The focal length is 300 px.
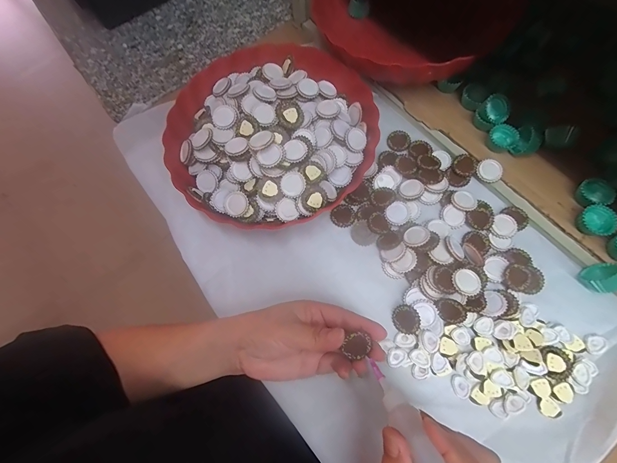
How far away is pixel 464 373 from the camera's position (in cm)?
28.7

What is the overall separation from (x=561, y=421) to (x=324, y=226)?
281mm

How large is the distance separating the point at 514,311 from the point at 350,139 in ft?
0.797

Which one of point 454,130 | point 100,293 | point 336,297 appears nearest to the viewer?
point 336,297

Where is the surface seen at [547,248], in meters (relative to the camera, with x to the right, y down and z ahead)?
(0.257, 0.019, 0.322)

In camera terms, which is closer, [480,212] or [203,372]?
[203,372]

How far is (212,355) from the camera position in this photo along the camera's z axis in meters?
0.286

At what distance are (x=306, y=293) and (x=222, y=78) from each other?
0.291 meters

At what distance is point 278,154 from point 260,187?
1.55 inches

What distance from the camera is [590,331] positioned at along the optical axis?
0.950 ft

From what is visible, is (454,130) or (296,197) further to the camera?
(454,130)

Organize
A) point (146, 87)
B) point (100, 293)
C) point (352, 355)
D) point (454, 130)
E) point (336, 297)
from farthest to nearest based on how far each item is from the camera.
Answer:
1. point (100, 293)
2. point (146, 87)
3. point (454, 130)
4. point (336, 297)
5. point (352, 355)

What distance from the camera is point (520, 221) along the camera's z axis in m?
0.330

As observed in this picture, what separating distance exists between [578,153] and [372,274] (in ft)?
0.895

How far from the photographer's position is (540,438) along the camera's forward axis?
26.3 cm

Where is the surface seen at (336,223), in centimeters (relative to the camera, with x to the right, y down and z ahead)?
(3.3, -0.9, 34.6)

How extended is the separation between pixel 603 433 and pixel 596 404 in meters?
0.021

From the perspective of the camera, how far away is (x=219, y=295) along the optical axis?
34.1 centimetres

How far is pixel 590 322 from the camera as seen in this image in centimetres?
29.3

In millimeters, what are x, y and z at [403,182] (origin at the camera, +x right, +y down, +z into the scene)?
(112, -58, 353)

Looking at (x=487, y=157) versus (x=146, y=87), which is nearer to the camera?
(x=487, y=157)

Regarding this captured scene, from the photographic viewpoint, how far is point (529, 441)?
0.864ft

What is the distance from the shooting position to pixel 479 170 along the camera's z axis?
0.348 m
